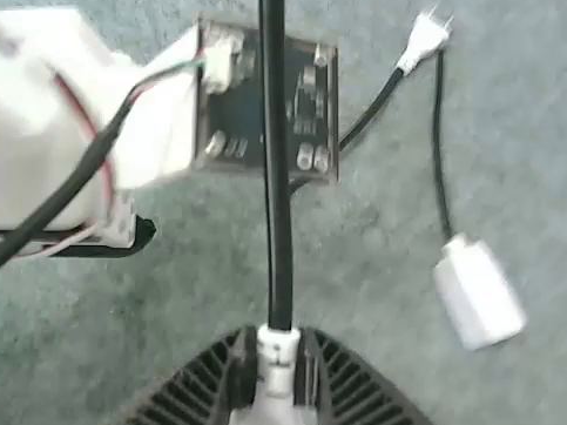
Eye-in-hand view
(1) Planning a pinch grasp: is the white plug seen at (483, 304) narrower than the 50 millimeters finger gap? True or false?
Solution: True
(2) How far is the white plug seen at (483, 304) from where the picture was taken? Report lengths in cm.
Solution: 26.3 centimeters
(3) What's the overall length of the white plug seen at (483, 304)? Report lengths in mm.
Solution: 56 millimeters
